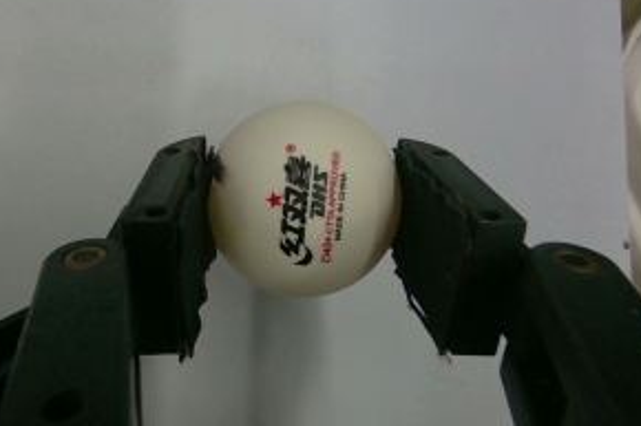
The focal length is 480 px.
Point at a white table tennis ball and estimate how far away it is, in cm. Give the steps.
Position in the image: (303, 201)
Endpoints: (211, 198), (398, 198)
Span in the image = 398 - 211 = 187 px
Physical span: about 3.2 cm
Distance = focal length * physical span / span in the image = 480 * 3.2 / 187 = 8.2 cm
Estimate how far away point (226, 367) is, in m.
0.140
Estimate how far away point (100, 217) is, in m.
0.142
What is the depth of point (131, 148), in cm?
14.4
